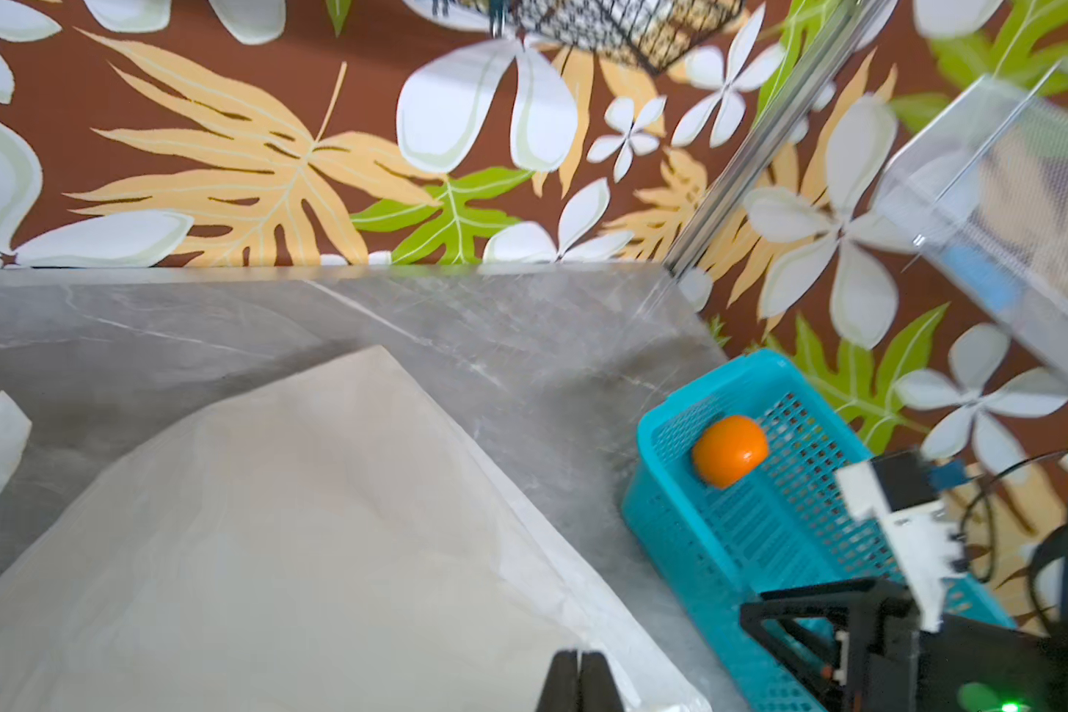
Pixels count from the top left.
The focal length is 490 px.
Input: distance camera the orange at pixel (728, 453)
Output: about 49.0 cm
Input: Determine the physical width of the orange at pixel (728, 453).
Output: about 7.5 cm
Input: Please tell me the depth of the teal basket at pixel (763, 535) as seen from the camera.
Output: about 52.5 cm
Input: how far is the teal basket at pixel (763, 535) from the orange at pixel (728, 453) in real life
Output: about 10.3 cm
